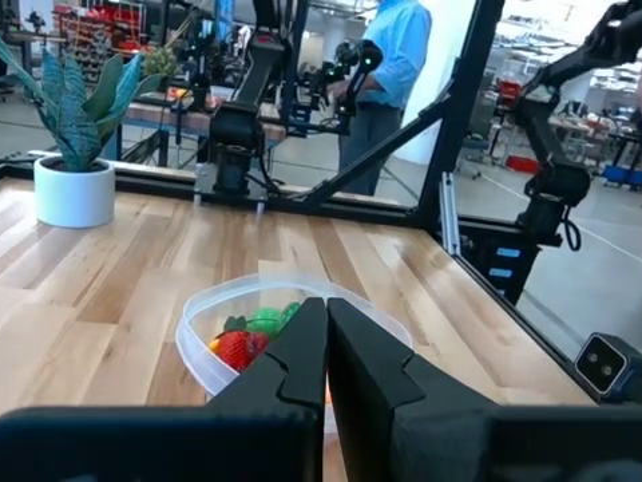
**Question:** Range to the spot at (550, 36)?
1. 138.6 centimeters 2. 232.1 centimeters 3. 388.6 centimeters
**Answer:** 3

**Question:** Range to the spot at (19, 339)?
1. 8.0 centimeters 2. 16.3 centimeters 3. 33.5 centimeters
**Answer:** 3

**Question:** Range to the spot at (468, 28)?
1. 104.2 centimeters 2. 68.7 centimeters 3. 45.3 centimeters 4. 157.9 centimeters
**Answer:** 2

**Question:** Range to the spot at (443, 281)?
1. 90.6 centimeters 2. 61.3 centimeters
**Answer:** 2

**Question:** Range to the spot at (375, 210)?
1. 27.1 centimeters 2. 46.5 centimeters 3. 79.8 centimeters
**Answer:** 3

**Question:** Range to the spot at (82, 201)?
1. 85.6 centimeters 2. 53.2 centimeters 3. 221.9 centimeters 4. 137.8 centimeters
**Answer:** 2

